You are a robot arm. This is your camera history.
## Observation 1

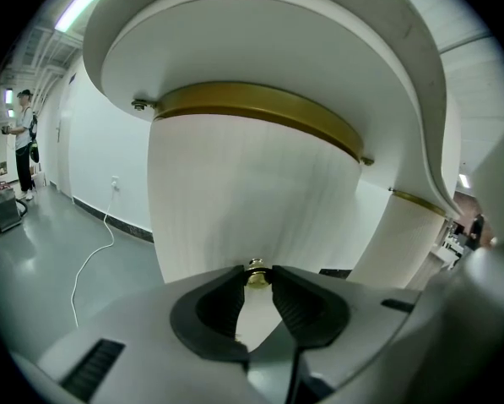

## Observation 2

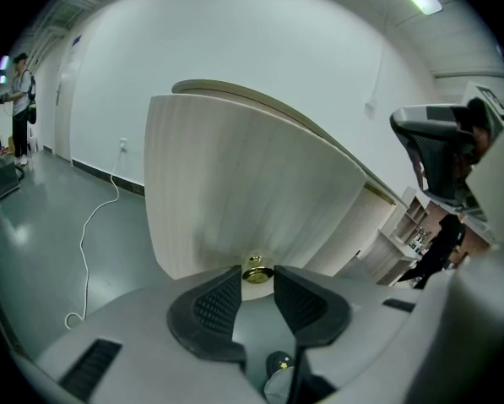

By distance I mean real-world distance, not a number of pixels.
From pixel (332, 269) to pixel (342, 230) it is 275 mm.
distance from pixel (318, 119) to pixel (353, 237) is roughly 804 mm
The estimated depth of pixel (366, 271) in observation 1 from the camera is 460 mm.
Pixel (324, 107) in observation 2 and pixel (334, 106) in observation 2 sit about 85 mm from each other.
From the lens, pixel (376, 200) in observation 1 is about 691 mm away.
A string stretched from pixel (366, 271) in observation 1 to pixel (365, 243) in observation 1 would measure 473 mm.
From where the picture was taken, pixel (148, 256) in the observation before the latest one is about 777 mm away.
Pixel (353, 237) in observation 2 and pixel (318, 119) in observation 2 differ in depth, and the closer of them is pixel (353, 237) in observation 2.
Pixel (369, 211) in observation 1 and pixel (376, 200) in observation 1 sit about 100 mm from each other.
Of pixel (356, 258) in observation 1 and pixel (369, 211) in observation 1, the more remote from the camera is pixel (356, 258) in observation 1.
